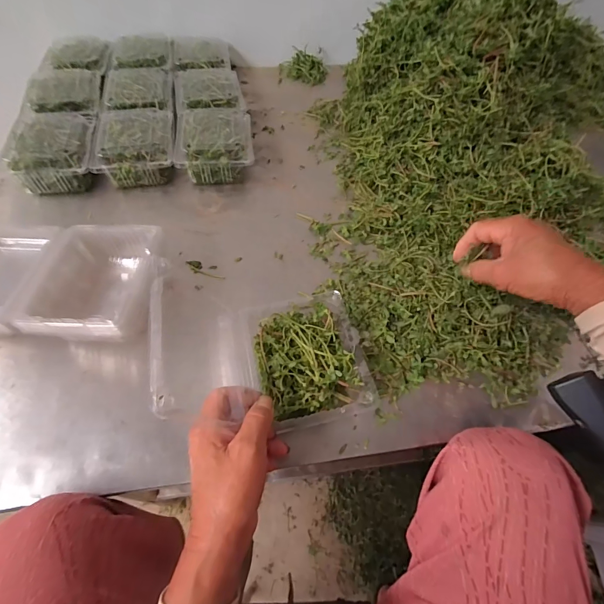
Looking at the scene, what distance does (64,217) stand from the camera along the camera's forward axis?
19.17 inches

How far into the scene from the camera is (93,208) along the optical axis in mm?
506

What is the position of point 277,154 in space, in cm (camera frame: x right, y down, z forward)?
(-4.2, -25.4, 60.2)

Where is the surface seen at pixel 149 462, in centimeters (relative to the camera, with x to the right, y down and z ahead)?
(-14.3, 15.1, 32.8)

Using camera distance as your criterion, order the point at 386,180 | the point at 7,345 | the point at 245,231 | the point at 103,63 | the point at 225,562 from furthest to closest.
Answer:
the point at 103,63, the point at 386,180, the point at 245,231, the point at 7,345, the point at 225,562

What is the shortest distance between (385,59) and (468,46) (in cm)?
16.3

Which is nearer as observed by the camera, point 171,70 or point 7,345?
point 7,345

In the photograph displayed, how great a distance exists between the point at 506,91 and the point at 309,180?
1.121ft

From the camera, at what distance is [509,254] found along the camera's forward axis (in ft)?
1.037

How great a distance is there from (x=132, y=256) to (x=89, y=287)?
0.060 m

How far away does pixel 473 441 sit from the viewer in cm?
29.9

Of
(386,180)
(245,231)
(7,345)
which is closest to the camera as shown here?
(7,345)

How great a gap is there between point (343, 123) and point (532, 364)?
1.693 feet

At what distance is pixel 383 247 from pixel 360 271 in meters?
0.060

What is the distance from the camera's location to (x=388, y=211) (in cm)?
51.1

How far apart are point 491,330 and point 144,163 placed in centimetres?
50.4

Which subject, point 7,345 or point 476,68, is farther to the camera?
point 476,68

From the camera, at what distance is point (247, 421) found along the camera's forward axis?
0.922ft

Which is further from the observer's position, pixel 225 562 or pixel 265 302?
pixel 265 302

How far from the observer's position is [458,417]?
0.359 meters

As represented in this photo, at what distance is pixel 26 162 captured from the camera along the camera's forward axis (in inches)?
18.43

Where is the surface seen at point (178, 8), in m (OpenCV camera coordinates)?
(-0.268, -0.636, 0.757)

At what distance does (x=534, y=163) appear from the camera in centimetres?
50.4
